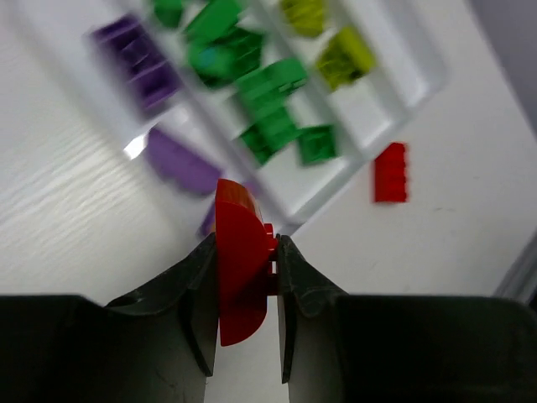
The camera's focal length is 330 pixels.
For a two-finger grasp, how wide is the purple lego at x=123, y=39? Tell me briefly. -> My estimate is 1.2 inches.
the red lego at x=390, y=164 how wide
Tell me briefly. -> 1.3 inches wide.
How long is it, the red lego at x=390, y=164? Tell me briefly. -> I'd put the red lego at x=390, y=164 at 2.3 inches.
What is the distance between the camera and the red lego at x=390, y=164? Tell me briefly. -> That's 13.3 inches.
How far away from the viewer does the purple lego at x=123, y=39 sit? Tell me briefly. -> I'd estimate 8.7 inches.
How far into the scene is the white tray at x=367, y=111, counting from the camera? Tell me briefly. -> It's about 13.8 inches away.
